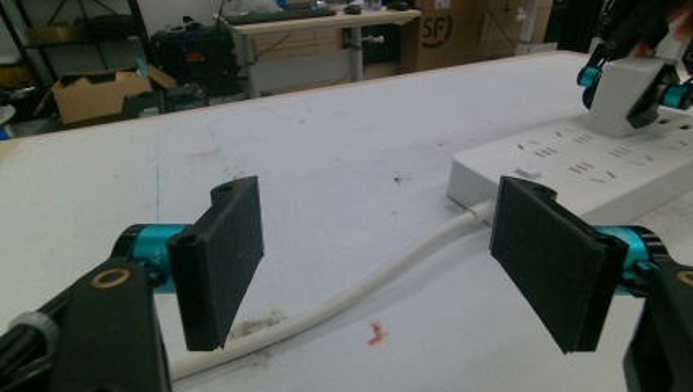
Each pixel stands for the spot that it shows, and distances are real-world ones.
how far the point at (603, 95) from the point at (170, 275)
11.9 in
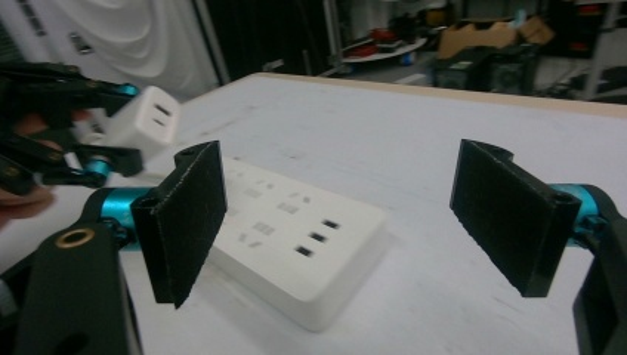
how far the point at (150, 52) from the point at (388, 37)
76.7 in
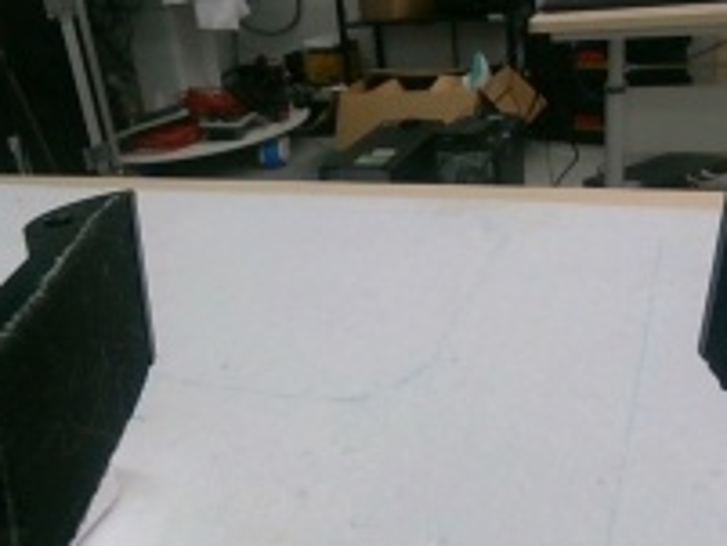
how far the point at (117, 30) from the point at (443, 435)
114.2 in
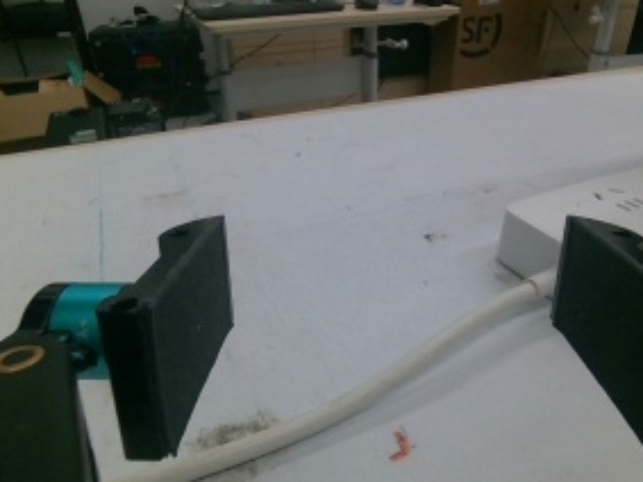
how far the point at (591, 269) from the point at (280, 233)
8.2 in
